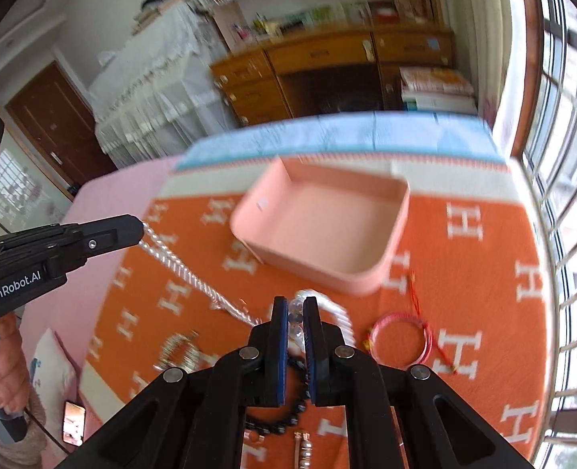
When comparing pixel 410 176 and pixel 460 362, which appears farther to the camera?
pixel 410 176

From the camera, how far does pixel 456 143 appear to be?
0.298 meters

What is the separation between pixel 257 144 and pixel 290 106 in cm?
90.0

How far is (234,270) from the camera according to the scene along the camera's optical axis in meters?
0.300

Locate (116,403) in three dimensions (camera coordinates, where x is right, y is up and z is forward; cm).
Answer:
(-26.4, -25.1, 23.4)

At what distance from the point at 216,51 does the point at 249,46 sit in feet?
0.822

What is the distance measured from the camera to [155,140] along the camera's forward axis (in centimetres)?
150.4

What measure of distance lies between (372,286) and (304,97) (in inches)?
51.82

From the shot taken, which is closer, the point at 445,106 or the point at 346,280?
the point at 346,280

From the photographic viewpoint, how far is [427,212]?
254mm

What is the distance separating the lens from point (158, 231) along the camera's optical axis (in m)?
0.413

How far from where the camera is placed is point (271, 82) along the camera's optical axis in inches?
42.48

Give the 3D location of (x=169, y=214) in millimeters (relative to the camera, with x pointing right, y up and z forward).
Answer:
(-225, 39, 427)

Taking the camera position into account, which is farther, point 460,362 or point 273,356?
point 460,362

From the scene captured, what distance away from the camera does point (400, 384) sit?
6.4 cm

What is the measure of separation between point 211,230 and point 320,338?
0.303m

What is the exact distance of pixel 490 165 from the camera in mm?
253
